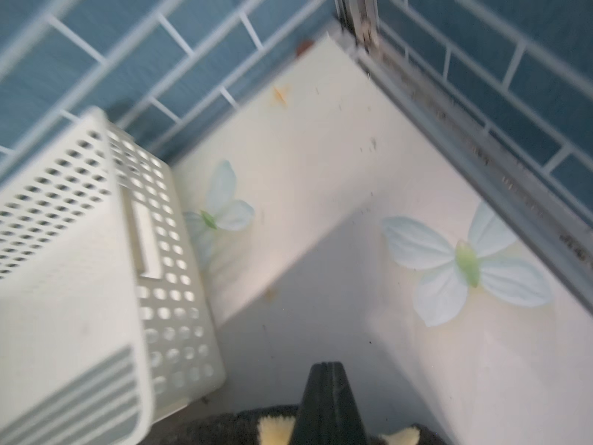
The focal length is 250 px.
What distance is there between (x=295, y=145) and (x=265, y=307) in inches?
5.95

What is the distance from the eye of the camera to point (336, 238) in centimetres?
21.6

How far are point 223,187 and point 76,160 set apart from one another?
14.1 cm

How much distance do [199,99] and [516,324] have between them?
358 mm

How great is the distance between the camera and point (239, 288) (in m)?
0.24

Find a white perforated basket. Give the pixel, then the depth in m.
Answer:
(77, 269), 0.329 m

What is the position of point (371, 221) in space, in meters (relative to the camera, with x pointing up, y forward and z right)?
(0.000, 0.208, 0.065)

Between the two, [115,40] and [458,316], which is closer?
[458,316]

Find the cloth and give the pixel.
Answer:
(238, 428)

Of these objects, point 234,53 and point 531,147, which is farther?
point 234,53

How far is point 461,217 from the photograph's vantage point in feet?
0.59

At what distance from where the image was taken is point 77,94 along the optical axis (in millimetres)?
253

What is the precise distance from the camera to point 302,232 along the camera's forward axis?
0.23 meters

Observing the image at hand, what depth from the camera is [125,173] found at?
0.23 metres

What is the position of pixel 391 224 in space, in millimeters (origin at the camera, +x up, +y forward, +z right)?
(-2, 201, 80)

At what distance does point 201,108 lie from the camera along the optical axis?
0.31 metres

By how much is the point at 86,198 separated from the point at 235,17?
0.806 feet

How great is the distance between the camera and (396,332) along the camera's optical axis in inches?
7.05

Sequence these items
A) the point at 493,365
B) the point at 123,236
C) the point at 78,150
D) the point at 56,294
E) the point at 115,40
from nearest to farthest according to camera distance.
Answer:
1. the point at 493,365
2. the point at 123,236
3. the point at 115,40
4. the point at 78,150
5. the point at 56,294
